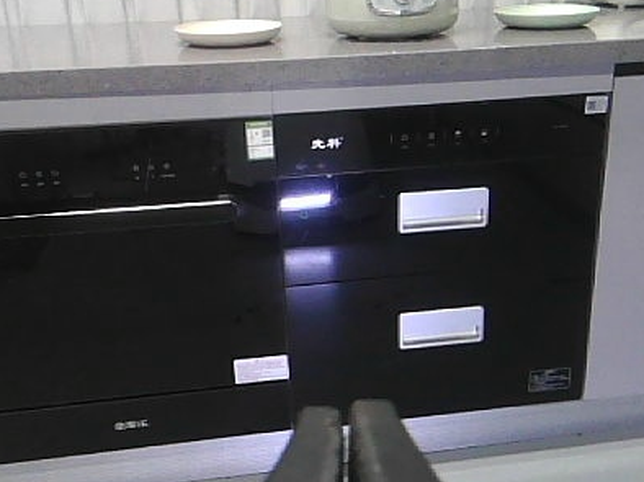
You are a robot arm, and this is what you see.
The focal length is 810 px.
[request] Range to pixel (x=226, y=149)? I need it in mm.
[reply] About 1357 millimetres from the camera.
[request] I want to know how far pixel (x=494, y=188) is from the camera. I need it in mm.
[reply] Close to 1450 millimetres.
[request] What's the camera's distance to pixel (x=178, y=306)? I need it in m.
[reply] Maybe 1.445 metres.
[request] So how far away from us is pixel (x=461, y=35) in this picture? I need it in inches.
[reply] Maybe 59.3 inches.
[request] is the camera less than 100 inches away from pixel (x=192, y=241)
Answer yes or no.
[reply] yes
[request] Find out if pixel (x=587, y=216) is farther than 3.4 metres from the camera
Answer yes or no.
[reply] no
